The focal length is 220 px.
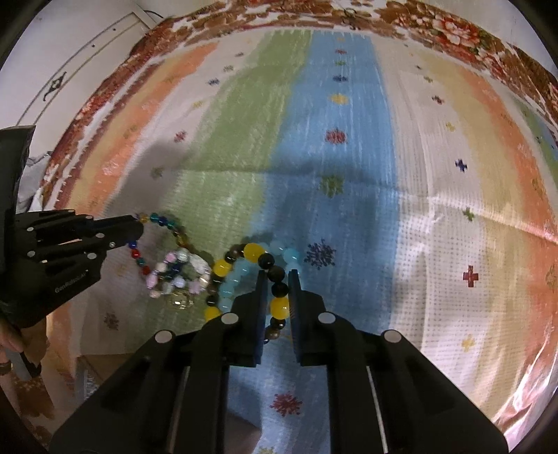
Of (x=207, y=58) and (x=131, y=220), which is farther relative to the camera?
(x=207, y=58)

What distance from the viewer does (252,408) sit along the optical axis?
0.389ft

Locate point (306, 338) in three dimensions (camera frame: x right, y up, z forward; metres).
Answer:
(0.010, -0.042, 0.072)

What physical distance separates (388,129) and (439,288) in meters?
0.160

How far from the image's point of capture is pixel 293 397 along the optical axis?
118 mm

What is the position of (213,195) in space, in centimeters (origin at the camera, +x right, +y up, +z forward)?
(-6.0, 2.9, 19.1)

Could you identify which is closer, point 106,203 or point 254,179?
point 254,179

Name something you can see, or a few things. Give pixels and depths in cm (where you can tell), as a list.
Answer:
- light blue bracelet (235, 276)
- cloth (419, 175): 16.2 cm
- cardboard box (101, 367)

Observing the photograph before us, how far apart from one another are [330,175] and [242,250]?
9.6cm

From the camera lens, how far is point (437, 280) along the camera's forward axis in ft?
0.428

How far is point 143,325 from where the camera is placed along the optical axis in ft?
0.514

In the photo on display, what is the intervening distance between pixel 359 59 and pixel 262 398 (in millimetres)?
437

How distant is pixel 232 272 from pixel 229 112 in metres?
0.190

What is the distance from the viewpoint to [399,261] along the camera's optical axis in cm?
14.2

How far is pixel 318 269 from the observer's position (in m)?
0.152

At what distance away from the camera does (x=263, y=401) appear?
0.393 ft

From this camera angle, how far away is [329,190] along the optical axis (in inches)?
6.76
